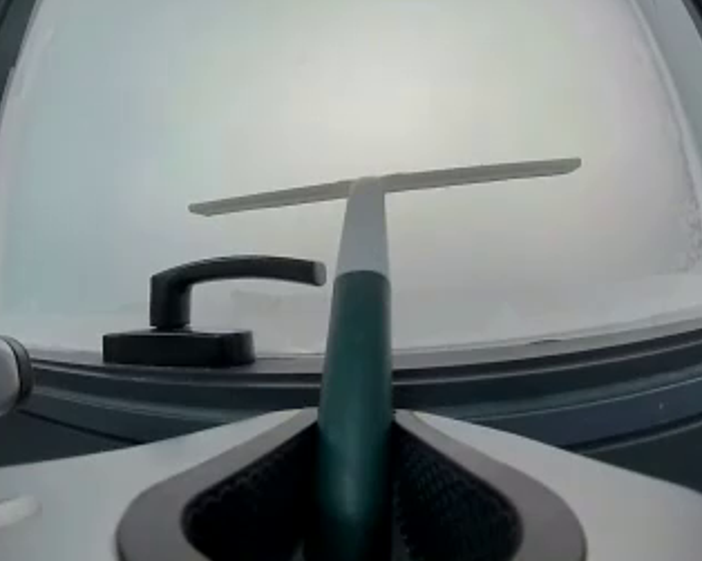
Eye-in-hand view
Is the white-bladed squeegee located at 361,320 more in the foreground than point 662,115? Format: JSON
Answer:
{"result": true}
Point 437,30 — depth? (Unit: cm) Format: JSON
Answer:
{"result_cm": 21.0}
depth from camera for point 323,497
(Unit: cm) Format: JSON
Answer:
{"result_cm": 8.6}
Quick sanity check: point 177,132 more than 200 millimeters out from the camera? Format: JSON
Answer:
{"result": true}
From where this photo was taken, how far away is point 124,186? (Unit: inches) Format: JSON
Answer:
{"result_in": 10.2}
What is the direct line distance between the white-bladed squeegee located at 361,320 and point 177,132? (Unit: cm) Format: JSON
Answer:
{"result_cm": 24.3}
